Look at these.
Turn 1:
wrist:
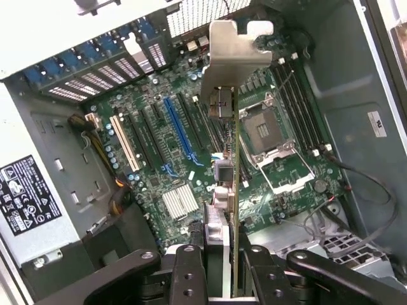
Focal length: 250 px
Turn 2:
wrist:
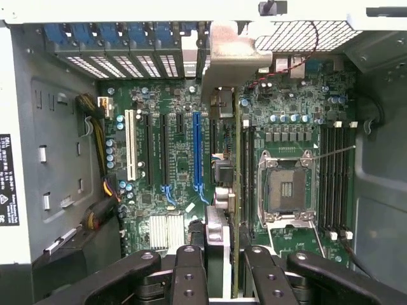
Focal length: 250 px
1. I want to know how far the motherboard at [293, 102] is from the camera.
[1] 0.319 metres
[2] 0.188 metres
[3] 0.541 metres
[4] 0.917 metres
[1] 0.319 metres
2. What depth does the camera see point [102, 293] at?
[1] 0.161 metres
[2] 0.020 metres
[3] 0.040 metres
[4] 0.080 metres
[4] 0.080 metres
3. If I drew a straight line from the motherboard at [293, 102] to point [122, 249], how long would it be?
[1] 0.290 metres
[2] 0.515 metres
[1] 0.290 metres
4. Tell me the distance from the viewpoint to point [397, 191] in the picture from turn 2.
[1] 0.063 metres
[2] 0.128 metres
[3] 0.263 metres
[3] 0.263 metres
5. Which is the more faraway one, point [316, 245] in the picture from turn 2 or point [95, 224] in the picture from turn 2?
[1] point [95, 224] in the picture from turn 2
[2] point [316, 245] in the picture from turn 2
[2] point [316, 245] in the picture from turn 2
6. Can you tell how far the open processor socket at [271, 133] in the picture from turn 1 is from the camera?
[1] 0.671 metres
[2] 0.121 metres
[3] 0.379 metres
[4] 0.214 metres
[3] 0.379 metres
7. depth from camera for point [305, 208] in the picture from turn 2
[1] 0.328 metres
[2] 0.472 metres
[1] 0.328 metres
